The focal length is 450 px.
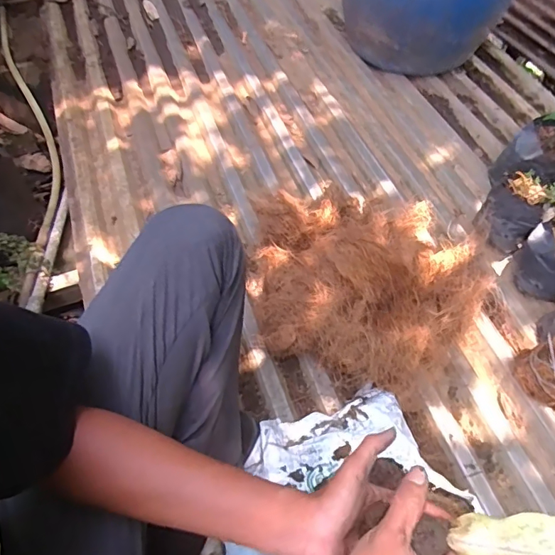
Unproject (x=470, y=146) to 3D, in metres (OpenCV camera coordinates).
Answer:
(0.480, -0.328, 1.121)

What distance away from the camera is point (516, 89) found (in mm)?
1251

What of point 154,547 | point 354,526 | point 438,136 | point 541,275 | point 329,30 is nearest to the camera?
point 354,526

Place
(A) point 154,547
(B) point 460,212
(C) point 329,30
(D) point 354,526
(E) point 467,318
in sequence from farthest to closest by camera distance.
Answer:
(C) point 329,30 → (B) point 460,212 → (E) point 467,318 → (A) point 154,547 → (D) point 354,526

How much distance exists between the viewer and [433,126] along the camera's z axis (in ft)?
3.672

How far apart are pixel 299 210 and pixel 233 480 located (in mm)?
527

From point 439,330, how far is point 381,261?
0.465 feet

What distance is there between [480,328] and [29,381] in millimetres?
773

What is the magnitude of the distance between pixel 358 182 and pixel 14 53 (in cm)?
108.2

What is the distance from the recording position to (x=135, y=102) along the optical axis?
1.161 metres

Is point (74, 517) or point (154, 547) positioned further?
point (154, 547)

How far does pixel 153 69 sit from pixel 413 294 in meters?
0.961

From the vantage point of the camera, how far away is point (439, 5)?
1029mm

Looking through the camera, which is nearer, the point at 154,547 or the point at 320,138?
the point at 154,547

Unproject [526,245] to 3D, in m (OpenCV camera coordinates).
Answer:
(0.473, -0.063, 0.870)

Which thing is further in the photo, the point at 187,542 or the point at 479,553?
the point at 187,542

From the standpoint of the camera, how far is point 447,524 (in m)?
0.379

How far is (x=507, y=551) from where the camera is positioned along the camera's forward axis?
1.092ft

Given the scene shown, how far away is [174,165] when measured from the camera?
3.456ft

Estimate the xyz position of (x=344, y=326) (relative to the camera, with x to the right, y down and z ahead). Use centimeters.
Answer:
(9.8, 7.1, 67.4)

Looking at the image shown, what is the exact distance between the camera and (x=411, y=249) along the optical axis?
2.599 feet

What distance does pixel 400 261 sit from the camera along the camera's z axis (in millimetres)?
765
